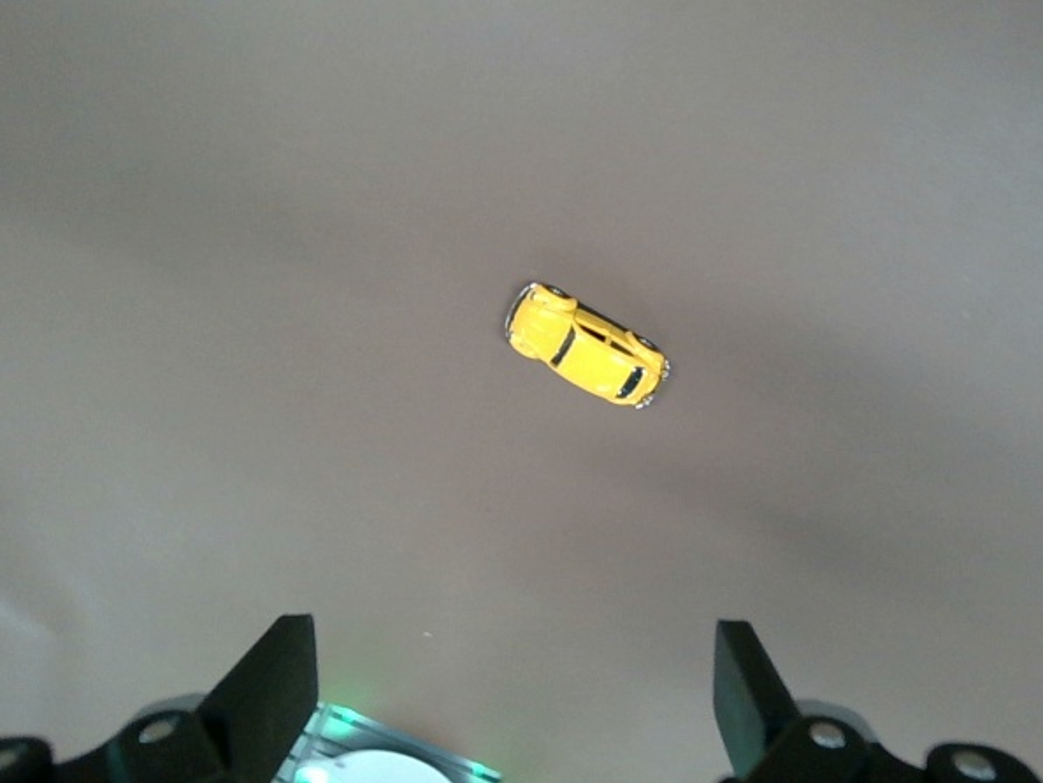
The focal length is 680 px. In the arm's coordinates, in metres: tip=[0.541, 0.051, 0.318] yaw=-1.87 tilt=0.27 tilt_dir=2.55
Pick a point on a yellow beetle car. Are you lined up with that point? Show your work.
Yellow beetle car: pixel (594, 353)
Spot straight below the gripper: (581, 311)
Error right in the picture ~ 0.009 m
Error up in the picture ~ -0.022 m
Picture right, in the arm's axes = (cos(yaw), sin(yaw)) = (cos(-1.87), sin(-1.87)) = (-0.295, -0.956)
Picture up, in the arm's axes = (-sin(yaw), cos(yaw)) = (0.956, -0.295)
Move = error right * picture right + error up * picture up = 0.009 * (-0.295, -0.956) + (-0.022) * (0.956, -0.295) = (-0.024, -0.002) m
Target = tip + move = (0.541, 0.051) + (-0.024, -0.002) = (0.517, 0.049) m
Length of the move = sqrt((-0.024)**2 + (-0.002)**2) = 0.024 m
Lined up (within 0.02 m)? 0.024 >= 0.02, so no
